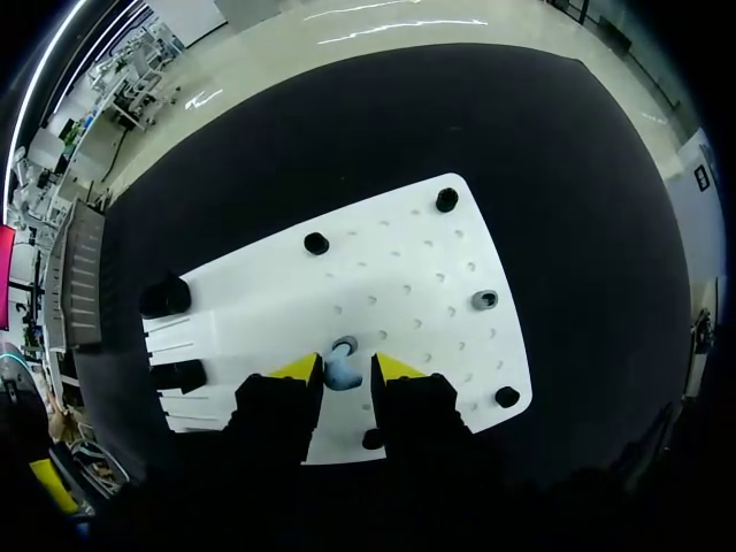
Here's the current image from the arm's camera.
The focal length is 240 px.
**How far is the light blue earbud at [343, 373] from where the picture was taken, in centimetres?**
roughly 10 centimetres

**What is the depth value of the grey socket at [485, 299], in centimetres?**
roughly 12 centimetres

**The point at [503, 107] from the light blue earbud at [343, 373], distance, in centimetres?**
roughly 23 centimetres

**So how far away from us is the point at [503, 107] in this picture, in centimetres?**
roughly 15 centimetres

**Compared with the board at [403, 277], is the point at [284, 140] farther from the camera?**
yes

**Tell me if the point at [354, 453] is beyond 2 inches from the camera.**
yes

